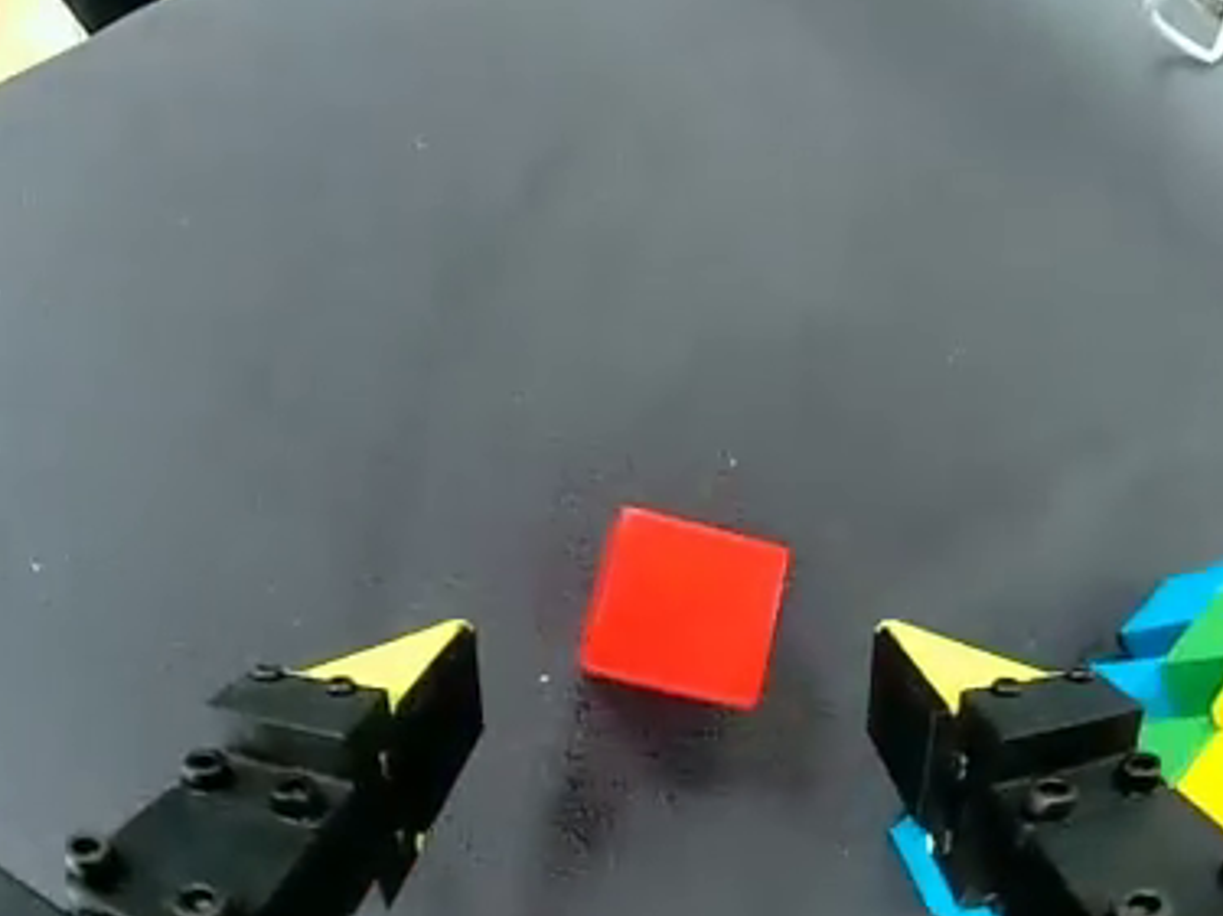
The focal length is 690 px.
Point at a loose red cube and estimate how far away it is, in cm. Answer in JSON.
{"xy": [686, 611], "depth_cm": 11.0}
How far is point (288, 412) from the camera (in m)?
0.133
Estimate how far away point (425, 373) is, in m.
0.144
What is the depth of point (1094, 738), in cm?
6.5
